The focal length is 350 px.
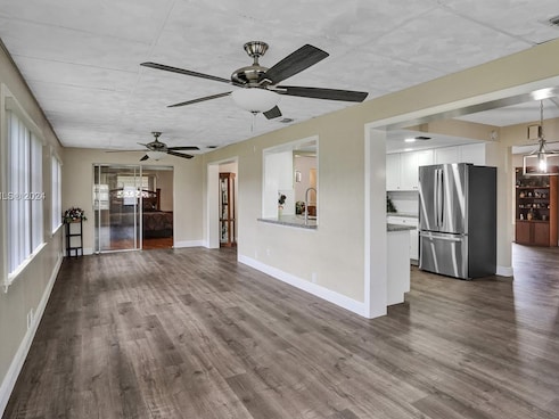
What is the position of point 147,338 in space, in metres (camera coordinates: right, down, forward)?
(-1.30, 1.27, 3.41)

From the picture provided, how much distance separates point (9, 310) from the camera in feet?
8.25

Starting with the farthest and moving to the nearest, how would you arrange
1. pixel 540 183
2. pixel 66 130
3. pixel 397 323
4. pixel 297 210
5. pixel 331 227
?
pixel 540 183 > pixel 297 210 > pixel 66 130 > pixel 331 227 > pixel 397 323

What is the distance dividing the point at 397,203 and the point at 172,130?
17.3 feet

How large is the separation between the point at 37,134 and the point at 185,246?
5809mm

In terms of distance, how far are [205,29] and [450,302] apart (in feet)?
14.5

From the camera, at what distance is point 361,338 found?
3.51 metres

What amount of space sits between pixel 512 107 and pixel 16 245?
5.89 m

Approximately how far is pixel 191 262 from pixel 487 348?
17.6 ft

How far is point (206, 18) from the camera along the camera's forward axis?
2085mm

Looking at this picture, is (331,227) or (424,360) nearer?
(424,360)

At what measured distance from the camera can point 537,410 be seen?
2410 mm

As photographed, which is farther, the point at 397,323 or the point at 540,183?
the point at 540,183

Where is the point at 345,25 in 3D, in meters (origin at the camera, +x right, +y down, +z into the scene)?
(0.42, -1.18, 2.22)

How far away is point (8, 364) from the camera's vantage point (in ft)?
8.04

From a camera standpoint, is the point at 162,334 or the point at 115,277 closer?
the point at 162,334

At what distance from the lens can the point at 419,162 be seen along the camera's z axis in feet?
23.3

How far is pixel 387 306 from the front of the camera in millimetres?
4501

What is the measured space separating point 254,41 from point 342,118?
224 cm

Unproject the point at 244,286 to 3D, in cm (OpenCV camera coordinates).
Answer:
(-55, 117, 537)

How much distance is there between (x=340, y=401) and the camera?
246 centimetres

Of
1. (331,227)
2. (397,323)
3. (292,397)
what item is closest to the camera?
(292,397)

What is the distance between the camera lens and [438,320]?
13.3 ft
